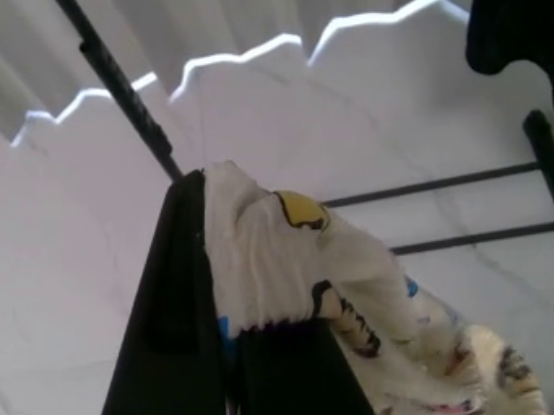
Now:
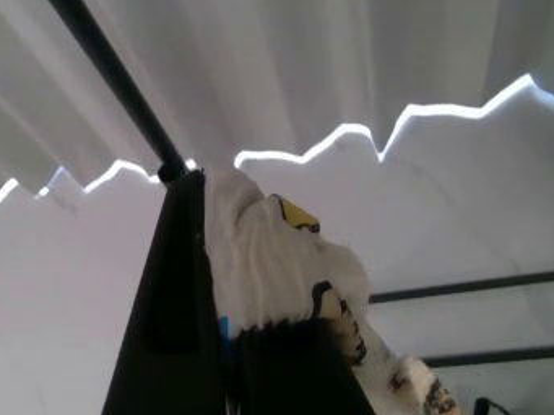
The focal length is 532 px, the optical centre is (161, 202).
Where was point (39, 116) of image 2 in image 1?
[11, 61]
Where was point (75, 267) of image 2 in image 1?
[46, 200]
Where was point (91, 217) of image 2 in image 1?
[61, 156]
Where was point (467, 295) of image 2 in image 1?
[385, 201]
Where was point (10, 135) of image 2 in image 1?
out of view
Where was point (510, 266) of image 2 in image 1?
[423, 174]
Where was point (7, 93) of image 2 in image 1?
out of view
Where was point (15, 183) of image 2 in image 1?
out of view
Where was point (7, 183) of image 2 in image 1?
out of view
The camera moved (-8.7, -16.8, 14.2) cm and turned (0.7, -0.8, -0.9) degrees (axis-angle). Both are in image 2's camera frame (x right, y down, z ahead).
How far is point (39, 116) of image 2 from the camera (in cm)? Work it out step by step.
In image 1: (11, 61)
Lens distortion: small
Corrected for the turn = (11, 61) rotated by (-0.7, 0.8, 0.9) degrees = (22, 66)
Parallax in y = 66 − 116 = -50 px
Pixels from centre = 66 − 202 = -136 px
Depth = (focal length × move down − pixels from centre × move ahead) ÷ parallax = (532 × (-16.8) − (-136) × 14.2) ÷ (-50) = (-8937.6 − (-1931.2)) ÷ (-50) = -7006.4 ÷ (-50) = 140.1 cm
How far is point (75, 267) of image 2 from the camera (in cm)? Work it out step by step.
In image 1: (46, 200)
Lens distortion: small
Corrected for the turn = (46, 200) rotated by (-0.7, 0.8, 0.9) degrees = (54, 205)
Parallax in y = 205 − 267 = -62 px
Pixels from centre = 205 − 202 = 3 px
Depth = (focal length × move down − pixels from centre × move ahead) ÷ parallax = (532 × (-16.8) − 3 × 14.2) ÷ (-62) = (-8937.6 − 42.6) ÷ (-62) = -8980.2 ÷ (-62) = 144.8 cm
